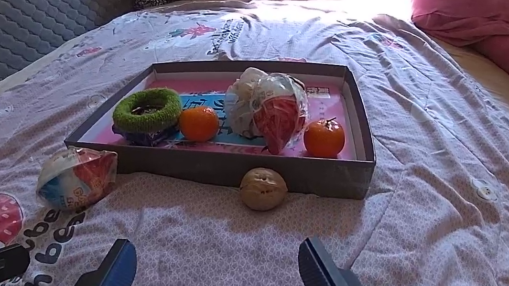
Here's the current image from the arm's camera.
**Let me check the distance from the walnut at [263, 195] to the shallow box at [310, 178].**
I get 4.3 cm.

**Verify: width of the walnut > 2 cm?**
yep

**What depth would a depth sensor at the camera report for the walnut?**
The walnut sits about 21.0 cm away.

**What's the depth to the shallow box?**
Close to 22.3 cm.

